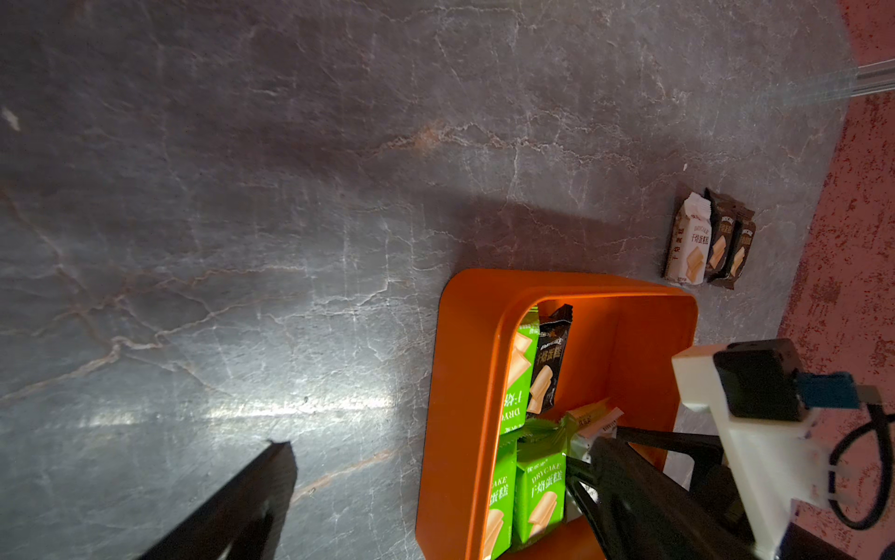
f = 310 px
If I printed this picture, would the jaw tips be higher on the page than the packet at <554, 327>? No
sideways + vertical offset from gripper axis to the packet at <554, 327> Right 7.4 centimetres / down 3.4 centimetres
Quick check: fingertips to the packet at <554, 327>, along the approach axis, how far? 11.0 centimetres
